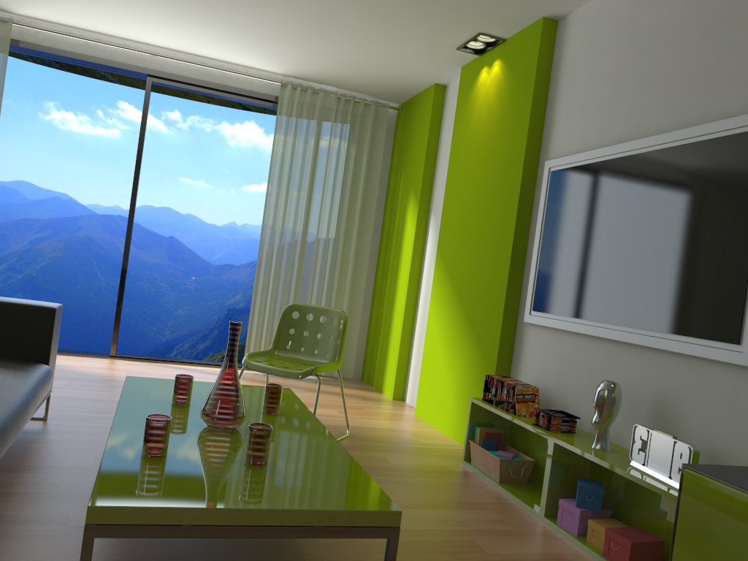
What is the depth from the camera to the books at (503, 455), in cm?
343.8
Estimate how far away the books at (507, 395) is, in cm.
348.0
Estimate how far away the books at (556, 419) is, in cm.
309.2
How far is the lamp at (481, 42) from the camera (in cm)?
436.6
